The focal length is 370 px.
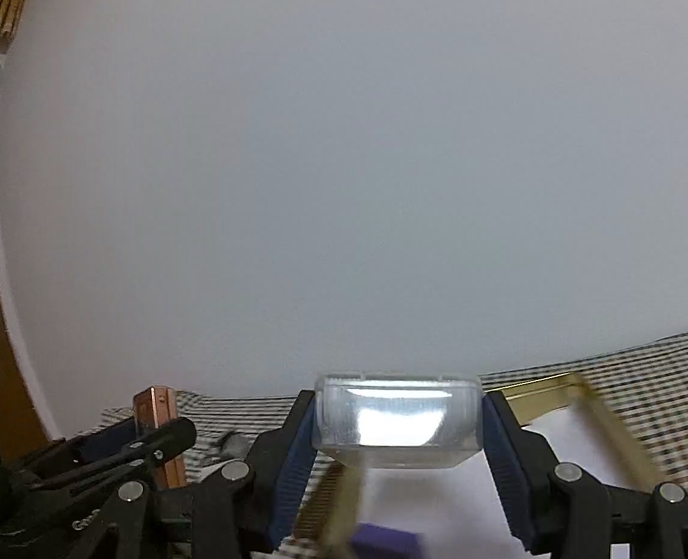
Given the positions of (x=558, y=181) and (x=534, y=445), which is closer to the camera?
(x=534, y=445)

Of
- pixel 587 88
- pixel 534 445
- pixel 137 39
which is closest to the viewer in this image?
pixel 534 445

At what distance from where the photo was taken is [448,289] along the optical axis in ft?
1.308

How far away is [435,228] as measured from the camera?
1.272 feet

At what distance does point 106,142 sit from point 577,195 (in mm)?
635

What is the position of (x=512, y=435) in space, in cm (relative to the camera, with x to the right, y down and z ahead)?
(4.4, 4.2, 8.6)

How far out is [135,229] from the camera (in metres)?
0.465

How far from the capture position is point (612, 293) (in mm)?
348

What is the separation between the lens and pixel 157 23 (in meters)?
0.394

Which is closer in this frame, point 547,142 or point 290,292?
point 547,142

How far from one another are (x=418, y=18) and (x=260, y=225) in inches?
11.48

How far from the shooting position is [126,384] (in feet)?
1.680

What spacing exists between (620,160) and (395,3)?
298 millimetres

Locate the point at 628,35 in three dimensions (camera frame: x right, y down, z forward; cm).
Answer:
(29.6, -28.0, 25.0)

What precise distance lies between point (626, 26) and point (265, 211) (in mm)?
473

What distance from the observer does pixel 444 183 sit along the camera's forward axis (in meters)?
0.375

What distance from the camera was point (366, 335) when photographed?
426 mm
